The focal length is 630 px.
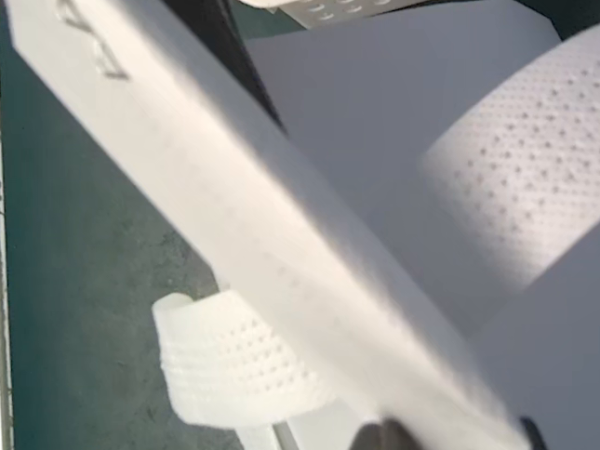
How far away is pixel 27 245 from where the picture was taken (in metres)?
0.382

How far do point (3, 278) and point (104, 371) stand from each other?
76mm

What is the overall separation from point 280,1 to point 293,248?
0.629 ft

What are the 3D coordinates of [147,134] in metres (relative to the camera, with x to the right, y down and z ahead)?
(-0.019, -0.012, 0.088)

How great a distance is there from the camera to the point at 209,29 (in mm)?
98

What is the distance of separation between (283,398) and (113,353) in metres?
0.270

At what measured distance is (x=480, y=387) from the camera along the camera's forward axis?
76mm

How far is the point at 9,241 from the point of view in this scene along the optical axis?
386mm

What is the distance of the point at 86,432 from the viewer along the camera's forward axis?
0.365 m

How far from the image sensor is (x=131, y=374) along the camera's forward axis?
35.8cm

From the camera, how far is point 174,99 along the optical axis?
0.081 m

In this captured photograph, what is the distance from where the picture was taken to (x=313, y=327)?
0.281 feet

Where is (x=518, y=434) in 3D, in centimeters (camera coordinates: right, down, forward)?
(2.6, 2.2, 7.4)

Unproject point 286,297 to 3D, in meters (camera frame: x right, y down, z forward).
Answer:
(-0.001, 0.008, 0.086)

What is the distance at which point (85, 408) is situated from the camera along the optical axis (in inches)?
14.40
